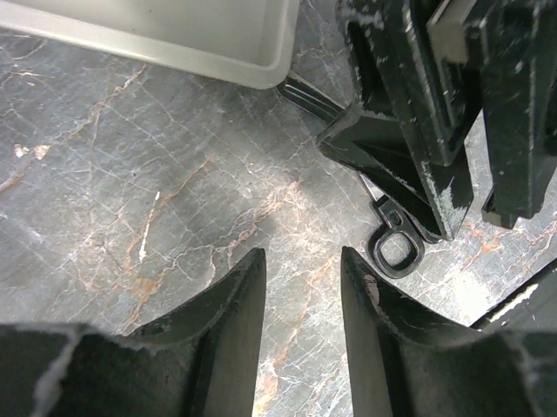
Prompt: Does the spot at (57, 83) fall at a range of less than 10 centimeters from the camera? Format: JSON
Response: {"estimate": false}

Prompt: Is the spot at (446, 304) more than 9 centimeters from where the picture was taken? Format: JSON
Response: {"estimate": true}

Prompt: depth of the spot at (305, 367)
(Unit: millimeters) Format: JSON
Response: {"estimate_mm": 209}

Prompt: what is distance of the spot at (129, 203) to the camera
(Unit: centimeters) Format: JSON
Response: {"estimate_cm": 17.6}

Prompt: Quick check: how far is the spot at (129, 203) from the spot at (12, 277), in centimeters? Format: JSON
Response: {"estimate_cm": 5.6}

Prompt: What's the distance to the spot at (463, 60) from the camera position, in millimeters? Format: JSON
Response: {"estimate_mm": 66}

